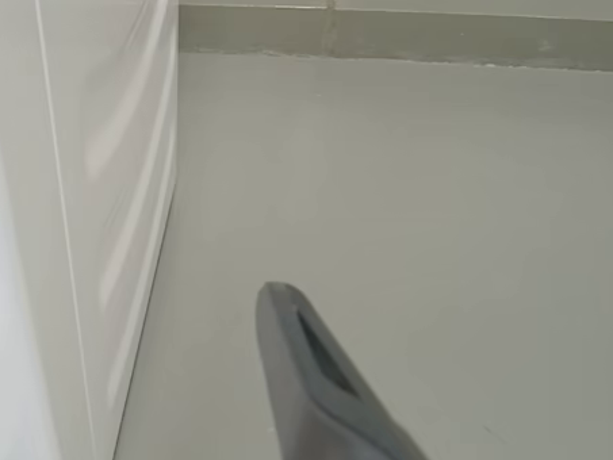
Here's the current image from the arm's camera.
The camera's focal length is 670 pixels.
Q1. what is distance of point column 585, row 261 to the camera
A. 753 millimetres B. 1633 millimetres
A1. A

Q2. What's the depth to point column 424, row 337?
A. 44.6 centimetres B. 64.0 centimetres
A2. B

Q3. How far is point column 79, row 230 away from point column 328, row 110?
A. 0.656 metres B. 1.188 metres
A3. A

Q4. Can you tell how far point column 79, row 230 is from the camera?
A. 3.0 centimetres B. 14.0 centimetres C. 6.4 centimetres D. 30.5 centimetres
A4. D

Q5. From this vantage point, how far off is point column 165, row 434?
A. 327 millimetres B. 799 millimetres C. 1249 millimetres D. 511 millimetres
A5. D

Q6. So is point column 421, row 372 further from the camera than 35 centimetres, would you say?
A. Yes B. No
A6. A

